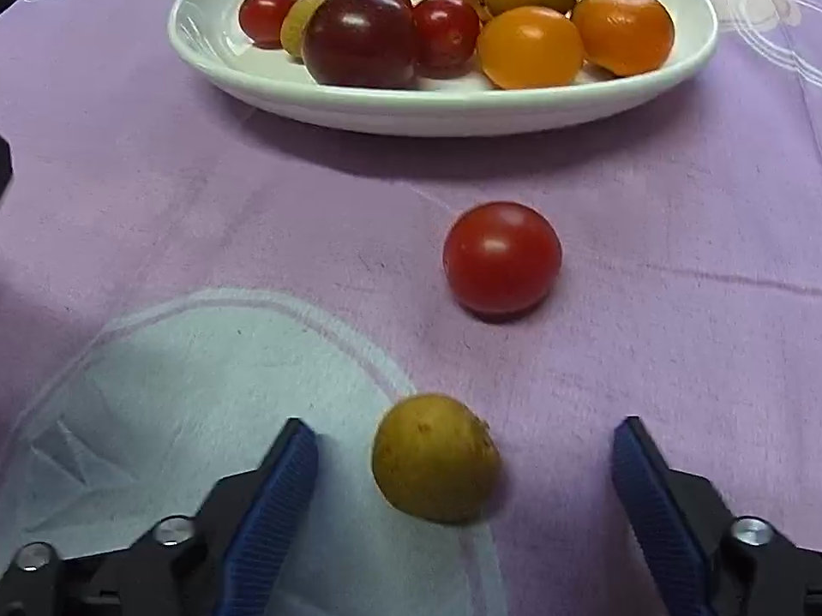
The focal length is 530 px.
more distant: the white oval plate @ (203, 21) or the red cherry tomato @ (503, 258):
The white oval plate.
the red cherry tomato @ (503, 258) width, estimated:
0.030 m.
